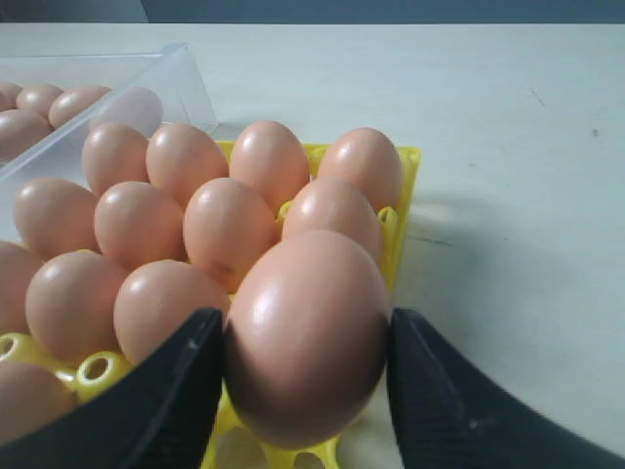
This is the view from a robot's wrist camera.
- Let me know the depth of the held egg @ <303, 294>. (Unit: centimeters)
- approximately 11.0 cm
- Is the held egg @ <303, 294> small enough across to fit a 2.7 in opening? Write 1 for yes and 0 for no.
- 1
